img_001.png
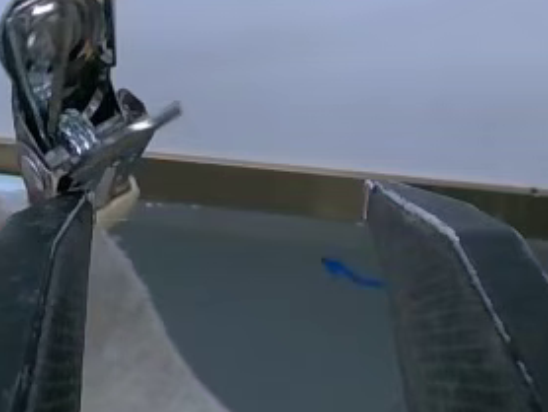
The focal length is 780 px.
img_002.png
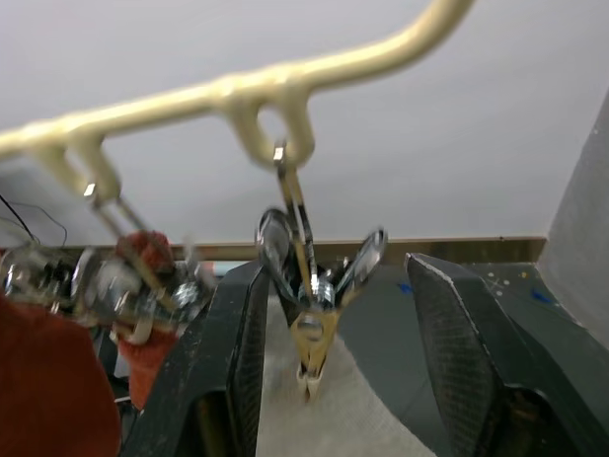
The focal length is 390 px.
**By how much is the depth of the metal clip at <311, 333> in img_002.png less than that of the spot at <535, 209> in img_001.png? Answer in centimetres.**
96.8 cm.

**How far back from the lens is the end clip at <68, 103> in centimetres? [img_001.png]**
12.0 cm.

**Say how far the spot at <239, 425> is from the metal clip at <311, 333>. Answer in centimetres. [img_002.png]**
4.8 cm.

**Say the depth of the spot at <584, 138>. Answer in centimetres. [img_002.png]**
79.0 cm.

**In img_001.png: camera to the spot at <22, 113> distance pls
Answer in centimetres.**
12.1 cm.

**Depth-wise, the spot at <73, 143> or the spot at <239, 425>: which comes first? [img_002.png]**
The spot at <239, 425>.

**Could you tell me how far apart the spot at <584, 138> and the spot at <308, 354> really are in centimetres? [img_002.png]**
91.4 cm.

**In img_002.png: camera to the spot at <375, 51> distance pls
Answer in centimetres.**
8.1 cm.

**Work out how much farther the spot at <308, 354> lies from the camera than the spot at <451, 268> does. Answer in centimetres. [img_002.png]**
2.6 cm.

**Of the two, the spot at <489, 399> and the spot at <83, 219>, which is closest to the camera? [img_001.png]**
The spot at <489, 399>.

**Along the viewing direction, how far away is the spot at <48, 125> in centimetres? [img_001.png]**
12.1 cm.

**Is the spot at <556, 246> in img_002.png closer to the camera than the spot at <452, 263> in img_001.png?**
No.

